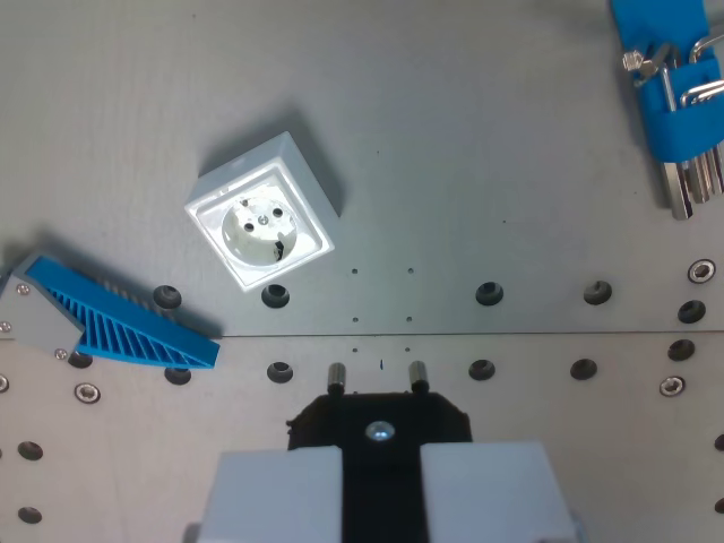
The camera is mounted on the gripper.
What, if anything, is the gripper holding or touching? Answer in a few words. Nothing
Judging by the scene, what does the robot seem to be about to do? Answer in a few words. Possibly pick up an object from the table
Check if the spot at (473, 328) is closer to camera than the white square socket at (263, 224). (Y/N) N
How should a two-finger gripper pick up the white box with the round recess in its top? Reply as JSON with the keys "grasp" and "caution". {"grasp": "close the fingers on two opposite outer sides, turned to match the box's angle", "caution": "avoid pushing into the round recess on top"}
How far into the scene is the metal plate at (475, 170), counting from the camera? The depth is 41.1 cm.
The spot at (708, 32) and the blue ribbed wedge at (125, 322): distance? Roughly 36.6 cm.
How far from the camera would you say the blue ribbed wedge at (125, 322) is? Depth: 42.2 cm.
